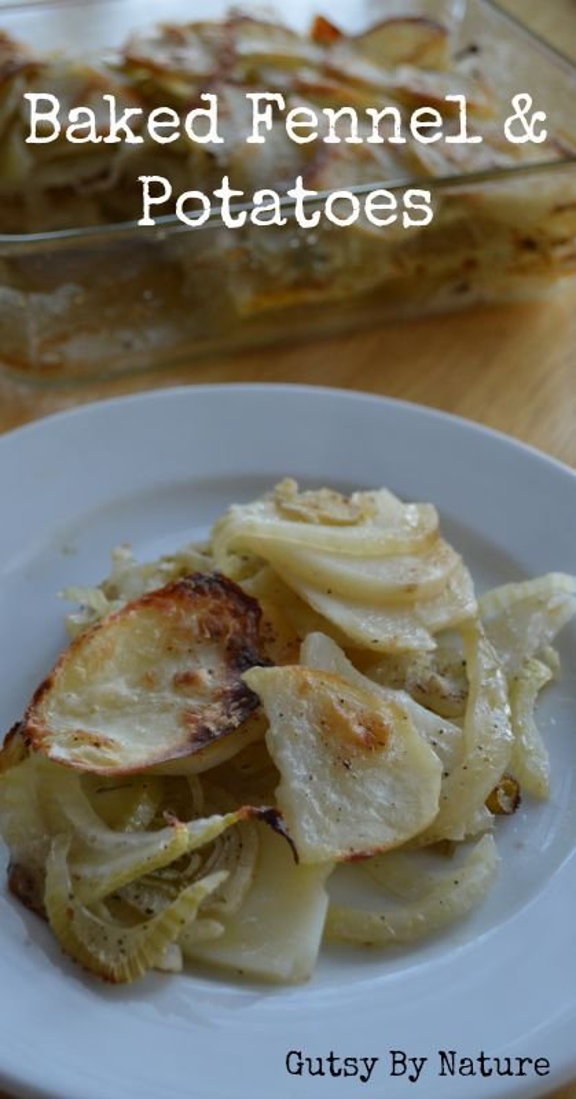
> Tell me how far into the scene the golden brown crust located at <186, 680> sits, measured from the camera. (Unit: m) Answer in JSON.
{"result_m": 0.50}
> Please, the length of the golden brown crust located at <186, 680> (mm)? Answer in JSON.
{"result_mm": 70}
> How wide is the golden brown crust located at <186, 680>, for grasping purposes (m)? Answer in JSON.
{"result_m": 0.04}
